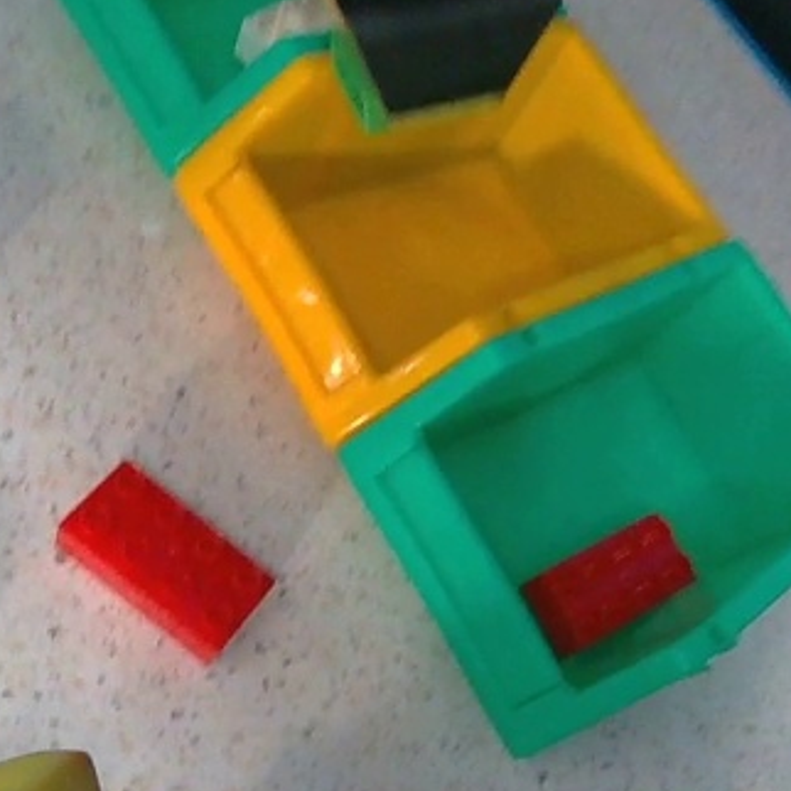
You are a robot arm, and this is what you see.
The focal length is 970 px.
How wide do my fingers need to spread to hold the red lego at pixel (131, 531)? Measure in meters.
It's about 0.033 m across.
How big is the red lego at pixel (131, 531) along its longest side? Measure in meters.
Probably 0.061 m.
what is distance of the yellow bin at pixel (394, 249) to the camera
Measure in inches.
It's roughly 16.3 in from the lens.
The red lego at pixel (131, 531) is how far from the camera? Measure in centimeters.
The depth is 30.2 cm.
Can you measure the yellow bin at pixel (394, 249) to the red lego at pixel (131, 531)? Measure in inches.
I get 7.0 in.
